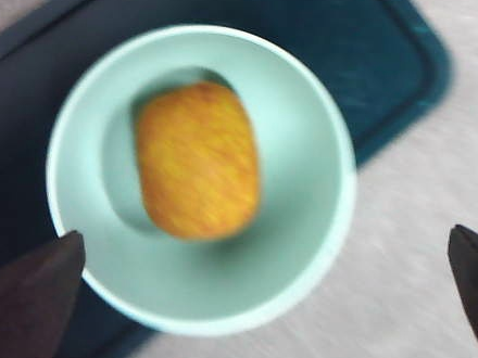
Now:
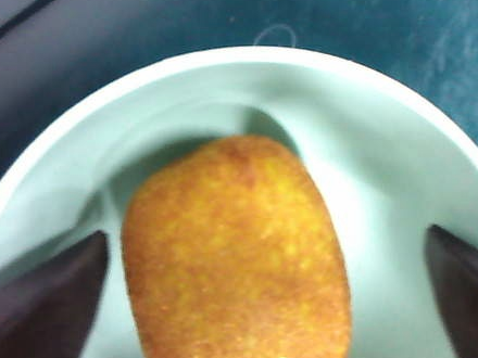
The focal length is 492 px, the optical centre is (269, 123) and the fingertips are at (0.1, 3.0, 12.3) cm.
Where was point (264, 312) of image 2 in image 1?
[209, 167]
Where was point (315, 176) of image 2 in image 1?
[245, 105]
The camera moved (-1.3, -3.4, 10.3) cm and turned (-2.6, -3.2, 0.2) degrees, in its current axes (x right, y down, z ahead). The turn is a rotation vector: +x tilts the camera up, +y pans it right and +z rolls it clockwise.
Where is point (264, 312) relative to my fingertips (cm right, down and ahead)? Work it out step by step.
Same point in image 1: (209, 167)
Lens distortion: small
Corrected for the turn = (209, 167) rotated by (2.6, 3.2, -0.2) degrees = (237, 145)
Disparity in y = 145 − 312 = -167 px
Pixels from centre = 145 − 123 = 22 px
Depth = (focal length × move down − pixels from centre × move ahead) / disparity = (492 × (-3.4) − 22 × 10.3) / (-167) = (-1672.8 − 226.6) / (-167) = -1899.4 / (-167) = 11.4 cm
Right of the camera = (x − centre x) × depth / focal length = (264 − 269) × 11.4 / 492 = -0.1 cm
Down from the camera = (y − centre y) × depth / focal length = (312 − 123) × 11.4 / 492 = 4.4 cm
From the fingertips = (right, down, depth) − fingertips = (-0.1, 4.4, 11.4) − (0.1, 3.0, 12.3) = (-0.2, 1.4, -0.9) cm
Would the fingertips close on that exact spot? maybe
